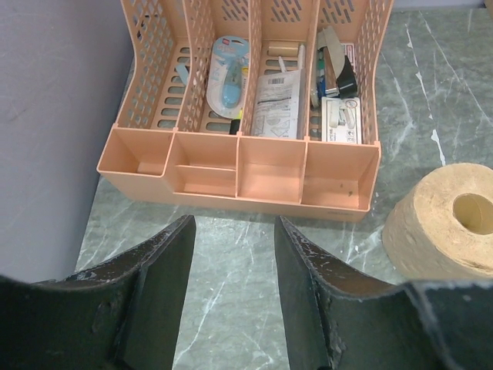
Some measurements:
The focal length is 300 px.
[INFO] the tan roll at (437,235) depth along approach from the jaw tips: 6.4 cm
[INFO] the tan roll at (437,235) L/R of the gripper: right
